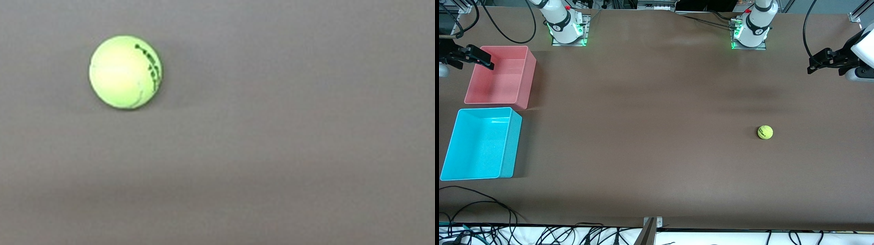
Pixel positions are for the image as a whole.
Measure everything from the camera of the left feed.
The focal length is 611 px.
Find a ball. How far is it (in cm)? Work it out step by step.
Position in the image: (126, 74)
Edges: (88, 72), (162, 72)
Size in the image = 162 - 88 = 74 px
Physical size: about 6.6 cm
Depth = focal length * physical size / size in the image = 611 * 6.6 / 74 = 54.5 cm
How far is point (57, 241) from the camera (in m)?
0.624
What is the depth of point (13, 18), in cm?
57.6
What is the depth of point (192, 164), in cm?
60.8
